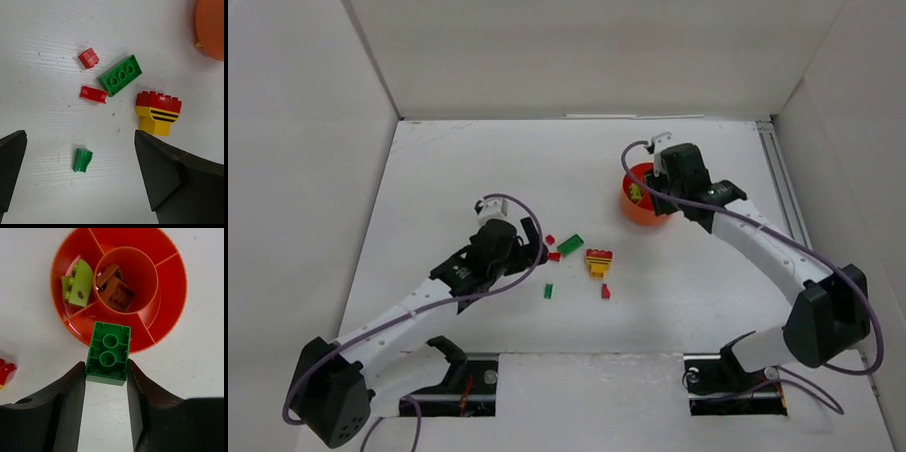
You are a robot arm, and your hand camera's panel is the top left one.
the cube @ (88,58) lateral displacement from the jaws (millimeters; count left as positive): -10
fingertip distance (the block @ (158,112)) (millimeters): 162
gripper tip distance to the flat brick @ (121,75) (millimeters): 142
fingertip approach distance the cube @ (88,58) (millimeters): 119
